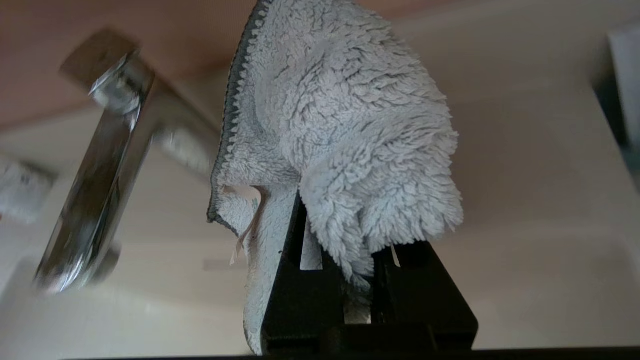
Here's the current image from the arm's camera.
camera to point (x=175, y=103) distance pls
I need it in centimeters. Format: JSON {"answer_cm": 23.5}
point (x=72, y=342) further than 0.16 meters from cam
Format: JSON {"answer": true}
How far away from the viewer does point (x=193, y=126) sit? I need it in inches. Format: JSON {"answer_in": 9.9}
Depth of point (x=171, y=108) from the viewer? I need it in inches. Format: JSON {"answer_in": 9.1}
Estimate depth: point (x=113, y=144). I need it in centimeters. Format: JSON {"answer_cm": 19.9}
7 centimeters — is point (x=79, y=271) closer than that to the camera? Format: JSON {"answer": false}
